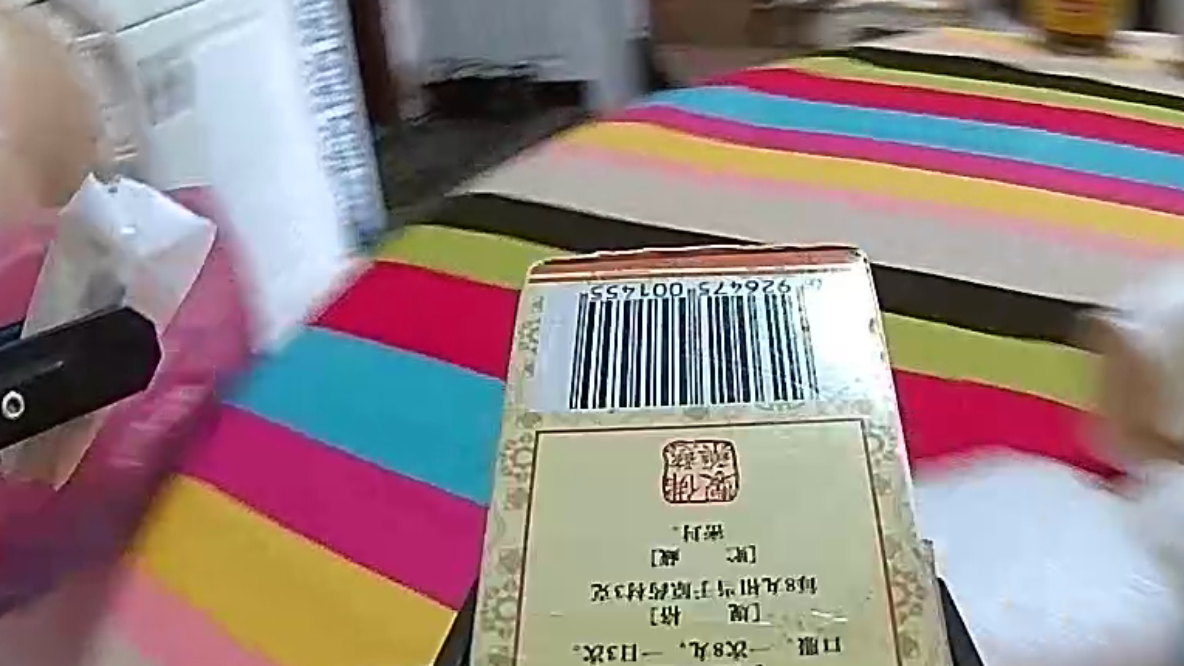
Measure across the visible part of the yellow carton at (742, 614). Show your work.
True span ~ 5.0 cm
Edges: (476, 627), (941, 605)
Apparent span = sqrt((941 - 476)**2 + (627 - 605)**2) = 466 px
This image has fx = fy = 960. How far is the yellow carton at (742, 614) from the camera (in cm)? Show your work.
Distance from the camera = focal length * true span / apparent span = 960 * 5.0 / 466 = 10.3 cm
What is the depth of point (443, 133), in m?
3.241
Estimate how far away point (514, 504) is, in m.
0.111
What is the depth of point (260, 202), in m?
1.892
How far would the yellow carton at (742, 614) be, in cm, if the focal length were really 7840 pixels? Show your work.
Distance from the camera = focal length * true span / apparent span = 7840 * 5.0 / 466 = 84.1 cm
